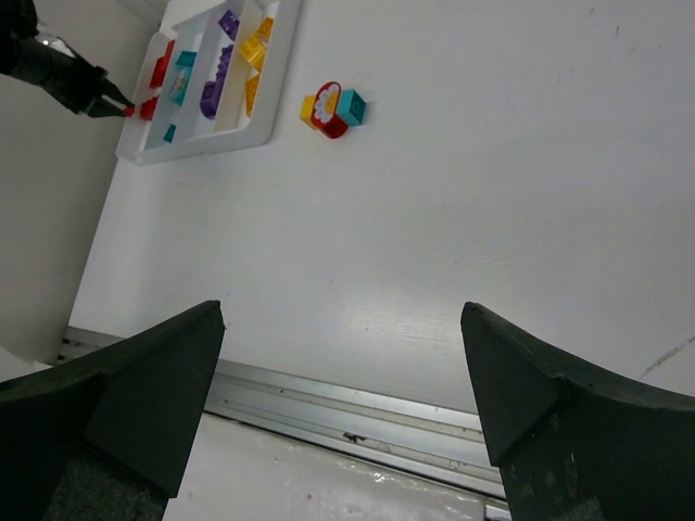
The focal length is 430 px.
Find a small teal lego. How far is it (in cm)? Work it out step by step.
Position in the image: (351, 103)
Edge pixels: (347, 123), (354, 92)
Size in the image = √((354 - 347)² + (123 - 92)²) = 32 px
Actual size ≈ 3.8 cm
Distance = focal length × actual size / size in the image = 430 × 3.8 / 32 = 51.1 cm
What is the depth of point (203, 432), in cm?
51.5
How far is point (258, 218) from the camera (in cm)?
57.4
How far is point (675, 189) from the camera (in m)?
0.339
